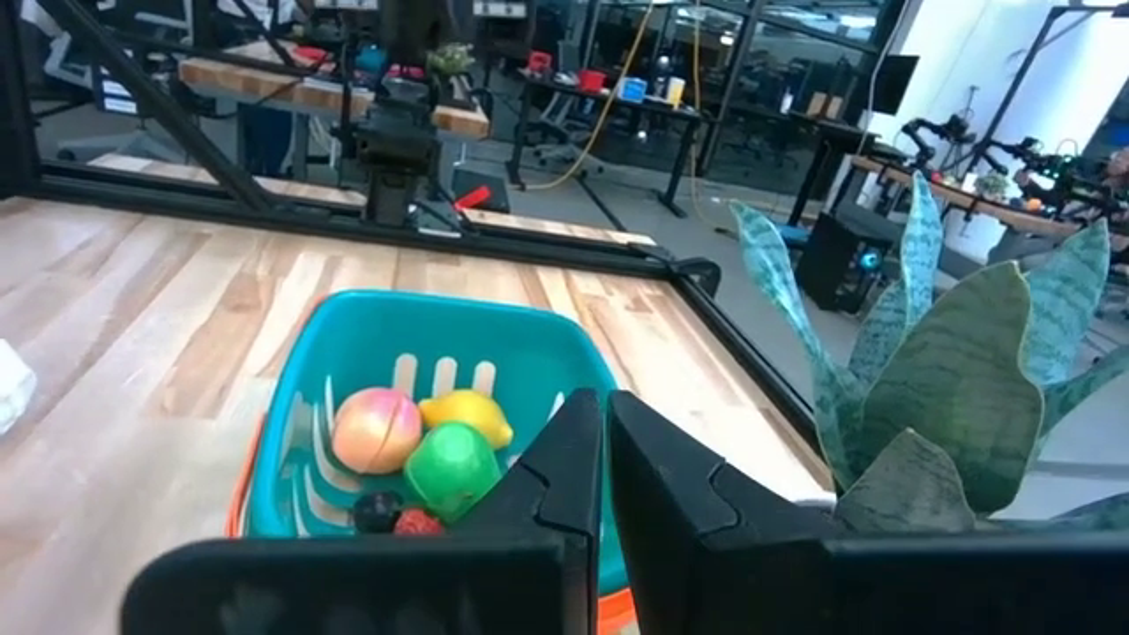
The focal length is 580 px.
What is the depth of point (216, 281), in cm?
61.7
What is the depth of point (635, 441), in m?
0.083
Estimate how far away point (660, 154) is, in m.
3.961
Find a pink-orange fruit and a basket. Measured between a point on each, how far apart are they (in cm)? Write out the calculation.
Pink-orange fruit: at (378, 429), depth: about 41.0 cm
Basket: at (417, 343), depth: about 45.8 cm
Gap across the image: about 6.2 cm
Depth gap = 45.8 - 41.0 = 4.8 cm
Total distance = sqrt(gap across the image^2 + depth gap^2) = sqrt(6.2^2 + 4.8^2) = 7.8 cm
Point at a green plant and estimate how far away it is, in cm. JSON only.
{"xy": [949, 395], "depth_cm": 23.8}
